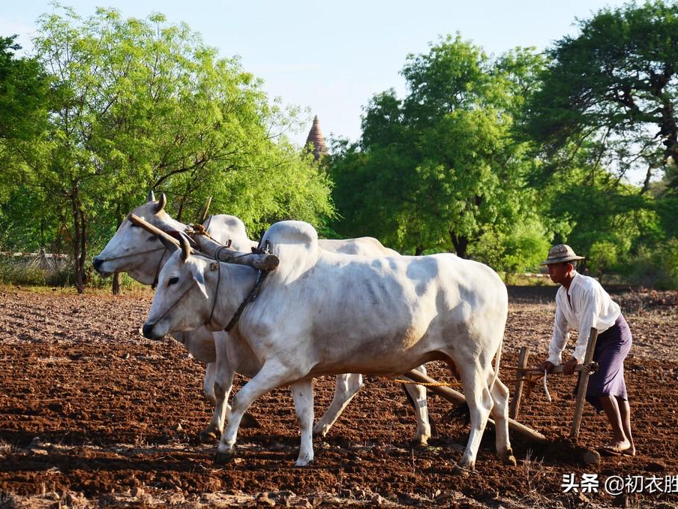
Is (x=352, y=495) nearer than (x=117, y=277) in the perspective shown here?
Yes

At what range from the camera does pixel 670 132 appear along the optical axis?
28596 mm

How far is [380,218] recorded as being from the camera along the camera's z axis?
35.3 meters

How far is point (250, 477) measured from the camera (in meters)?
5.74

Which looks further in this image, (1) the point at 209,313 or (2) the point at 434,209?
(2) the point at 434,209

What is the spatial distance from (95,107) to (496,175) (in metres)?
17.2

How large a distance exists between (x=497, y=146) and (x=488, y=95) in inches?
132

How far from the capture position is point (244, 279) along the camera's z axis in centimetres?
612

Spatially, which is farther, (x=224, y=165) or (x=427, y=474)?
(x=224, y=165)

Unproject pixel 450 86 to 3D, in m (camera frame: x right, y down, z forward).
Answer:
(5.07, -7.63, 35.97)

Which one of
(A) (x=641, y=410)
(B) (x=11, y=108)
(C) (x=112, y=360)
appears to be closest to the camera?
(A) (x=641, y=410)

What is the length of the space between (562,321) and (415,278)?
1.74m

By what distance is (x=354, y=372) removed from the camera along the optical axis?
629 centimetres

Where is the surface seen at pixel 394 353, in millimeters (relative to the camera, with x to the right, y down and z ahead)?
(433, 764, 6116)

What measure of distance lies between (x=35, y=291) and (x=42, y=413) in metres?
16.5

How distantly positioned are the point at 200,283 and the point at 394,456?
2.27 metres

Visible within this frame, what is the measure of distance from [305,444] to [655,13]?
27.4 metres

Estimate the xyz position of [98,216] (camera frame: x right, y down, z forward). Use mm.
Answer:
(-7489, -1180, 24544)

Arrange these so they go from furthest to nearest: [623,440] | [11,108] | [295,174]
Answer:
1. [295,174]
2. [11,108]
3. [623,440]

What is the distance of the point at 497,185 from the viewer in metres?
34.0

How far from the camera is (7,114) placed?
67.2 ft

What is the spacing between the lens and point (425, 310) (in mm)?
6157

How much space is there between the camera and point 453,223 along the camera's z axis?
3344 centimetres
